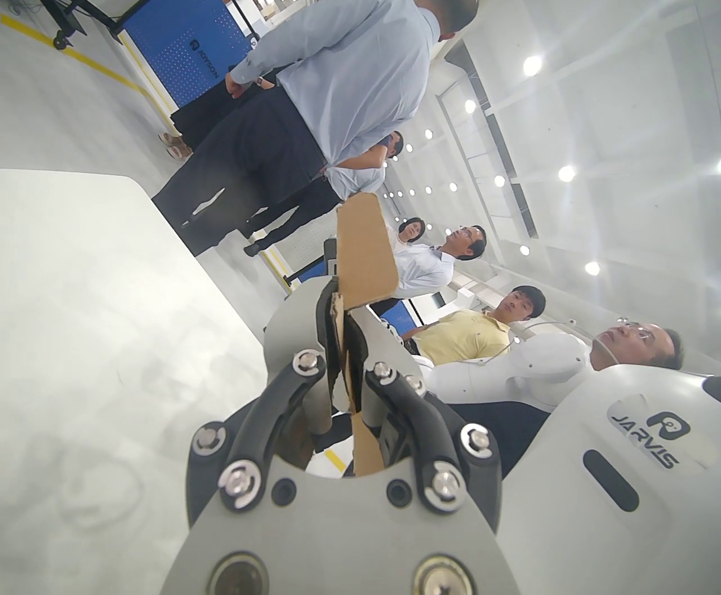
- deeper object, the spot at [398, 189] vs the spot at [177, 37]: The spot at [398, 189]
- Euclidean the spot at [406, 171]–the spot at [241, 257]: 16 feet
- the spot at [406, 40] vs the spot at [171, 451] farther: The spot at [406, 40]
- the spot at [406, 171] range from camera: 20 feet
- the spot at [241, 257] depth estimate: 8 feet
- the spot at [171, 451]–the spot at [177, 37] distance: 12 feet
